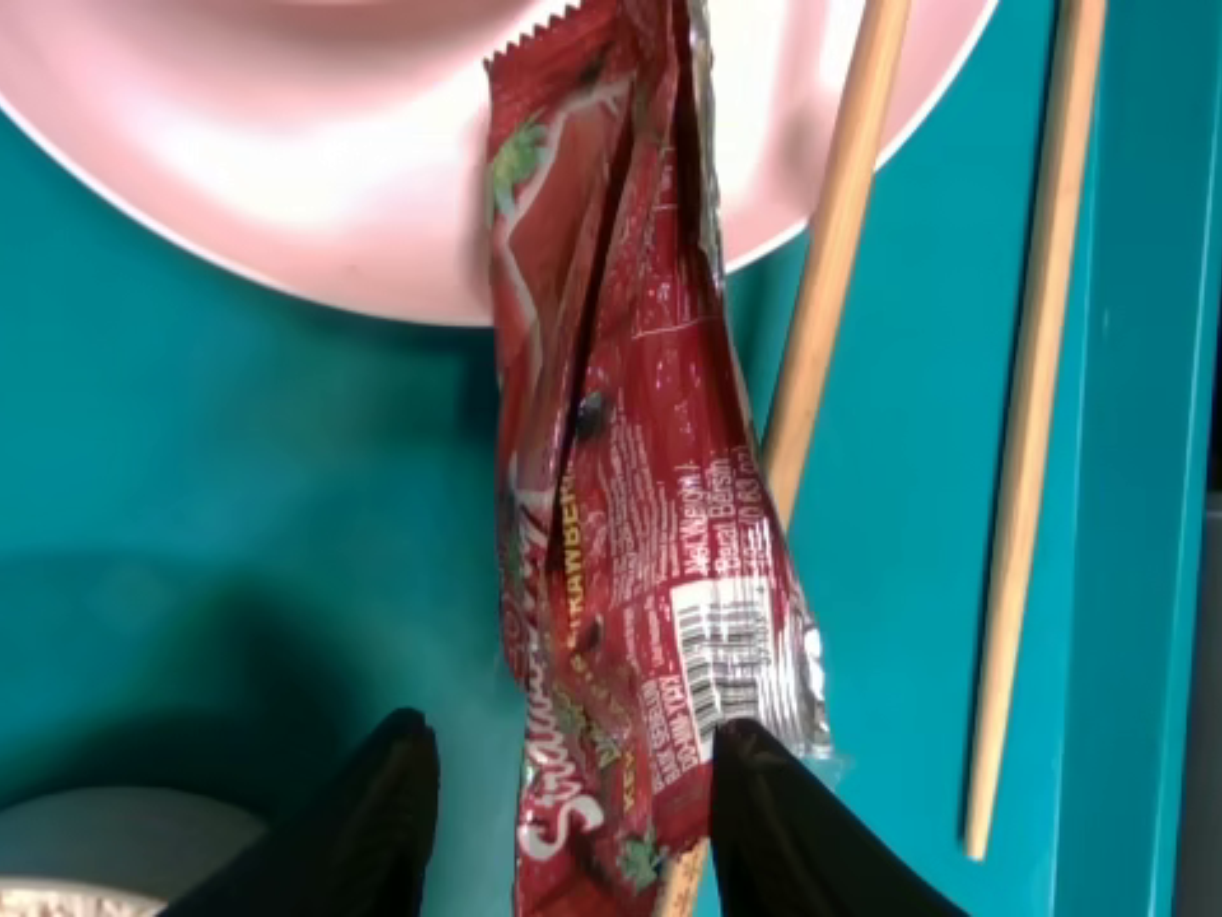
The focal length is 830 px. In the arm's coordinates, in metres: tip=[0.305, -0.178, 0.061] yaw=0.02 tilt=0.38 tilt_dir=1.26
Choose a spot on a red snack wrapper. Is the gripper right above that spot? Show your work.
Red snack wrapper: at (658, 622)
Spot straight below the gripper: (557, 709)
Offset right in the picture: about 0.017 m
Offset up in the picture: about 0.006 m
Picture right, in the arm's axes = (cos(yaw), sin(yaw)) = (cos(0.02), sin(0.02)) = (1.000, 0.020)
Picture up, in the arm's axes = (-sin(yaw), cos(yaw)) = (-0.020, 1.000)
Move = offset right * picture right + offset up * picture up = 0.017 * (1.000, 0.020) + 0.006 * (-0.020, 1.000) = (0.017, 0.006) m
Target = tip + move = (0.305, -0.178) + (0.017, 0.006) = (0.322, -0.172) m
Distance to move = sqrt(0.017^2 + 0.006^2) = 0.018 m
Lined up (within 0.02 m)? 0.018 < 0.02, so yes
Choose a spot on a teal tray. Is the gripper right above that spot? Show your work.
Teal tray: at (126, 469)
Spot straight below the gripper: (557, 709)
Offset right in the picture: about -0.072 m
Offset up in the picture: about 0.026 m
Picture right, in the arm's axes = (cos(yaw), sin(yaw)) = (cos(0.02), sin(0.02)) = (1.000, 0.020)
Picture up, in the arm's axes = (-sin(yaw), cos(yaw)) = (-0.020, 1.000)
Move = offset right * picture right + offset up * picture up = -0.072 * (1.000, 0.020) + 0.026 * (-0.020, 1.000) = (-0.073, 0.025) m
Target = tip + move = (0.305, -0.178) + (-0.073, 0.025) = (0.232, -0.153) m
Distance to move = sqrt((-0.073)^2 + 0.025^2) = 0.077 m
Lined up (within 0.02 m)? 0.077 >= 0.02, so no
